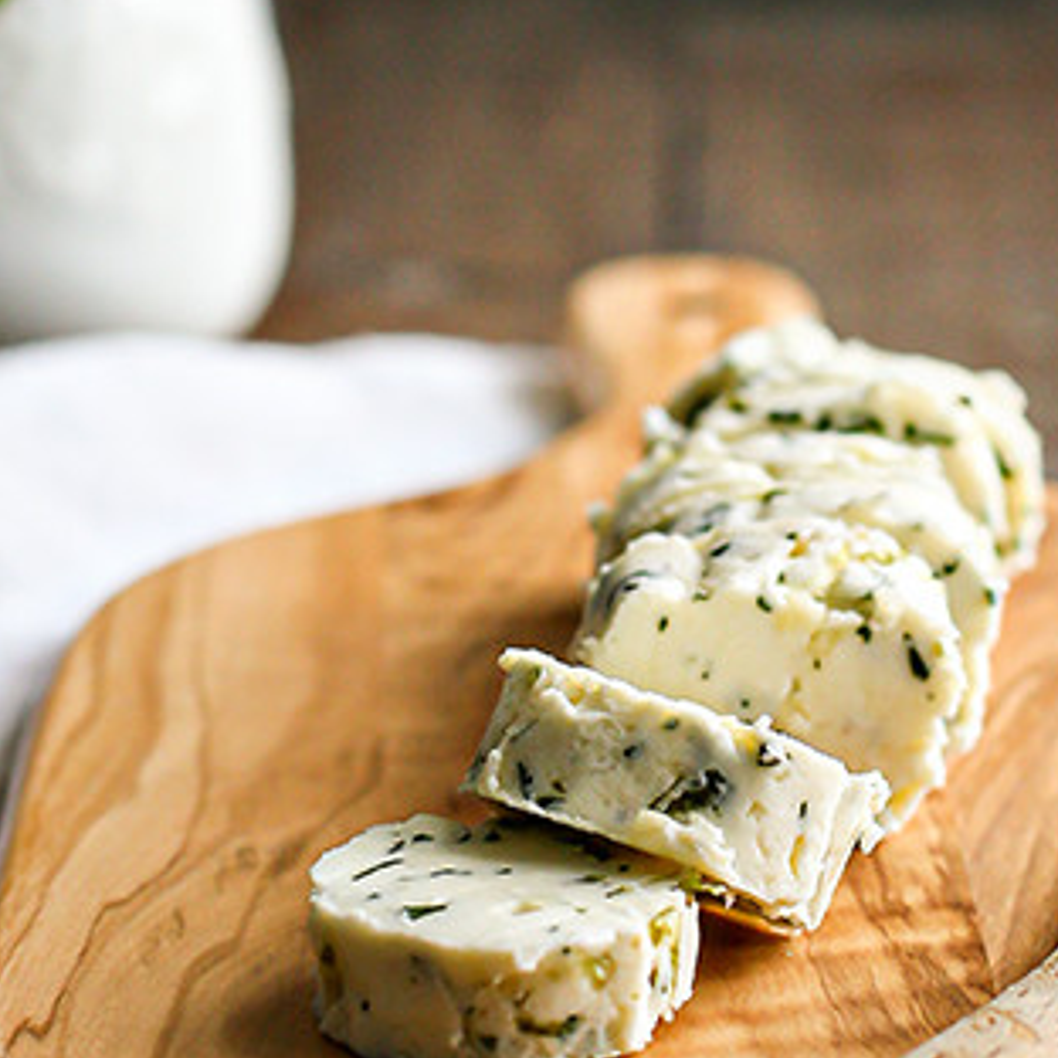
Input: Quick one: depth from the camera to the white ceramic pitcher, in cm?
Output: Roughly 78.2 centimeters.
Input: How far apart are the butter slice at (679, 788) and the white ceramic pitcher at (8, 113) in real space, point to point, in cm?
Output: Best guess: 25.1 centimeters.
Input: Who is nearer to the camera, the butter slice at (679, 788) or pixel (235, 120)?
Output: That would be the butter slice at (679, 788).
